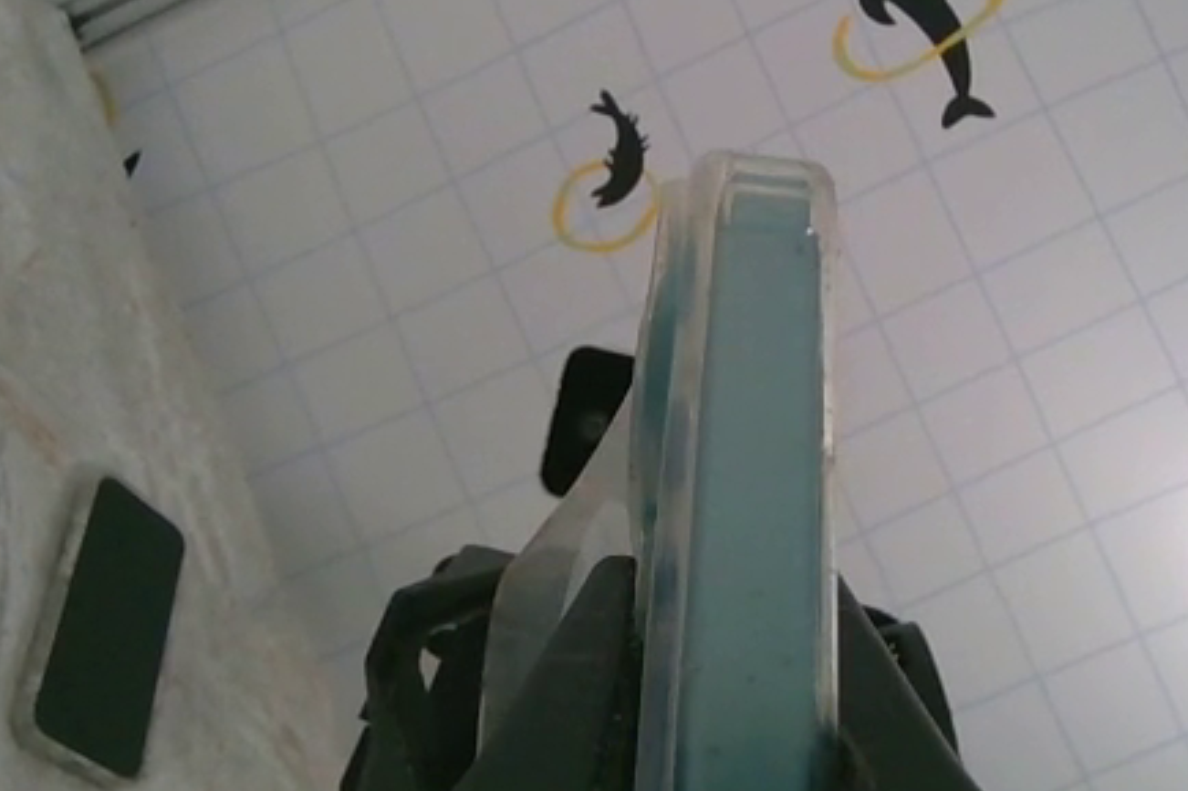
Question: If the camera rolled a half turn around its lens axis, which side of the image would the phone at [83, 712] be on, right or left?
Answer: right

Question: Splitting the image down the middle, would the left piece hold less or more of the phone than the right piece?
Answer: more

